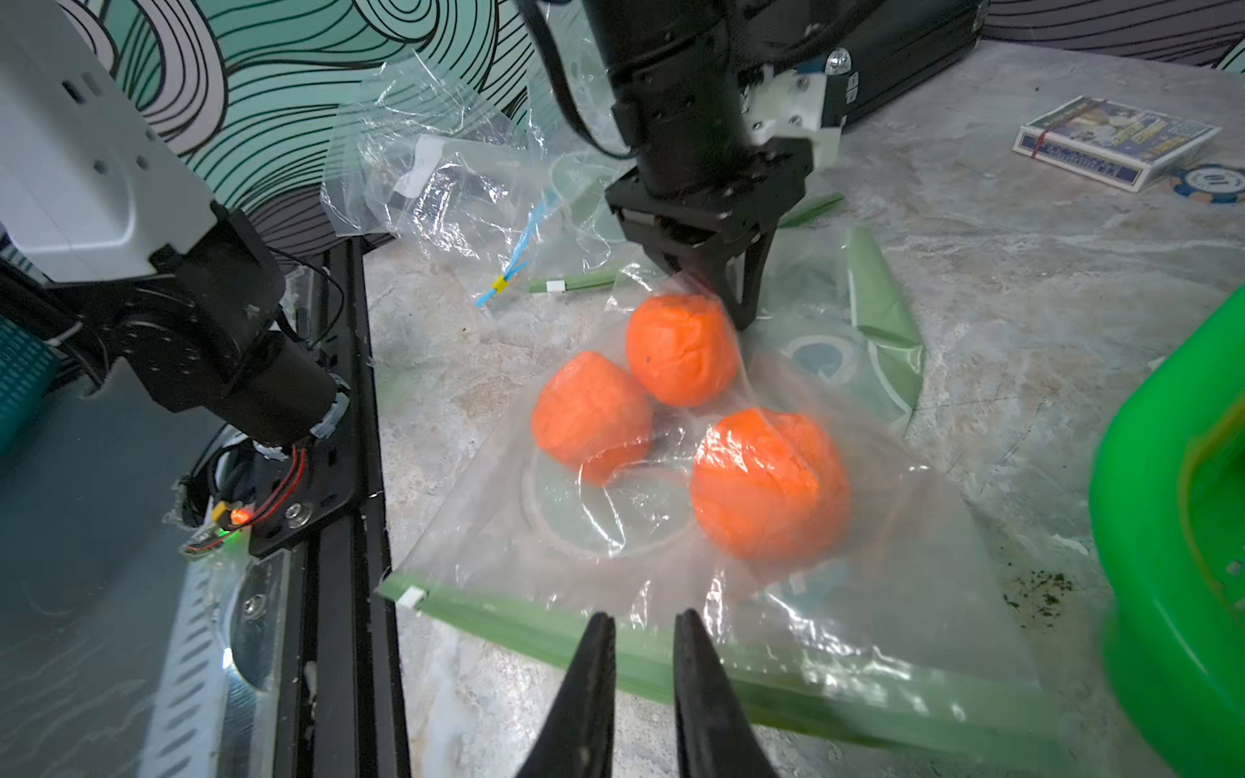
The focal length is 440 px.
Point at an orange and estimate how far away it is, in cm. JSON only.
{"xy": [594, 409], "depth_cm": 21.7}
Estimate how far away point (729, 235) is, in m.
0.20
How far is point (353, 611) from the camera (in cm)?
23.6
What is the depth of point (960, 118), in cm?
40.3
